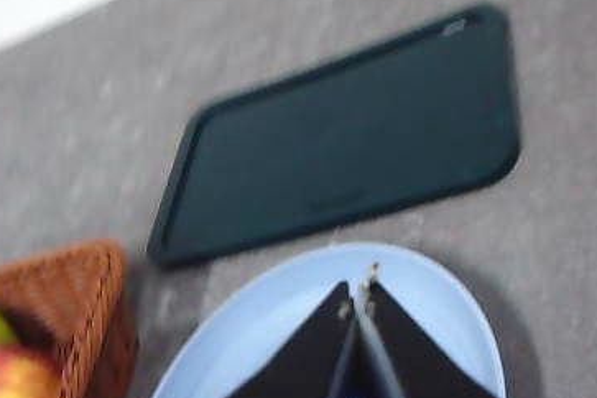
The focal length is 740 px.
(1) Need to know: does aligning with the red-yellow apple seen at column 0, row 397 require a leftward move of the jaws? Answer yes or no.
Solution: yes
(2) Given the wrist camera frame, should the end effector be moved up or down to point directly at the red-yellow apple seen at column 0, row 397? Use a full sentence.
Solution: In the camera picture, the jaws need to travel toward the red-yellow apple seen at column 0, row 397 by going down.
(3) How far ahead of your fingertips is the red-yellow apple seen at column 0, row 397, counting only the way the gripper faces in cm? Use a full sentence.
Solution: The axial distance from the jaws to the red-yellow apple seen at column 0, row 397 is 21.1 cm.
